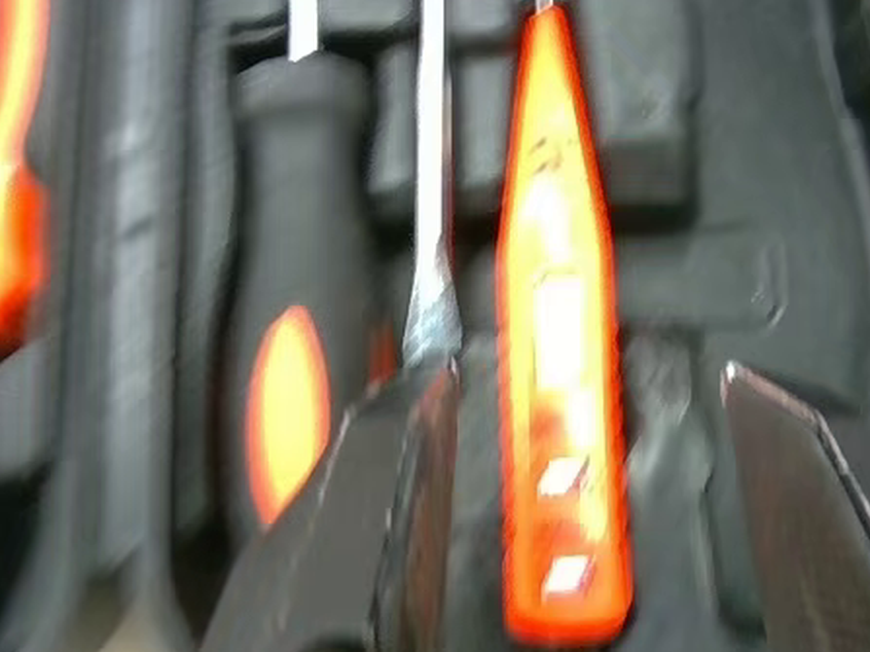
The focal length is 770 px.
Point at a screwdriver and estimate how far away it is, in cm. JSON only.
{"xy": [569, 557], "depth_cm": 12.6}
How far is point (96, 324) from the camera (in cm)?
12.2
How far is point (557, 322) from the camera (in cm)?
13.6
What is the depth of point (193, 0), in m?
0.142
